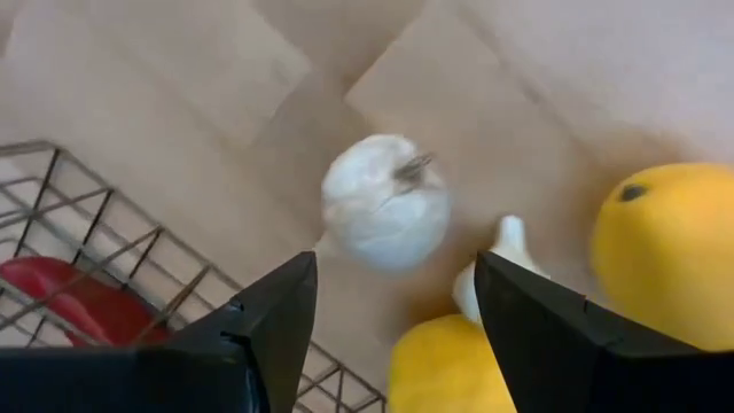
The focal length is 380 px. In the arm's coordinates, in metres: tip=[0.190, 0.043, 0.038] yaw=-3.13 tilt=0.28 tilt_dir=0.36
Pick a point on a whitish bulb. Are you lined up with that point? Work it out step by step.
Whitish bulb: pixel (384, 215)
Spot straight below the gripper: (420, 212)
Gap right in the picture ≈ -0.007 m
Gap up in the picture ≈ 0.013 m
Picture right, in the arm's axes = (cos(yaw), sin(yaw)) = (cos(-3.13), sin(-3.13)) = (-1.000, -0.012)
Picture up, in the arm's axes = (-sin(yaw), cos(yaw)) = (0.012, -1.000)
Move = gap right × picture right + gap up × picture up = -0.007 × (-1.000, -0.012) + 0.013 × (0.012, -1.000) = (0.007, -0.013) m
New position = tip + move = (0.190, 0.043) + (0.007, -0.013) = (0.197, 0.030) m
Distance to move = √(0.007² + (-0.013)²) = 0.015 m
Lined up (within 0.02 m)? 0.015 < 0.02, so yes
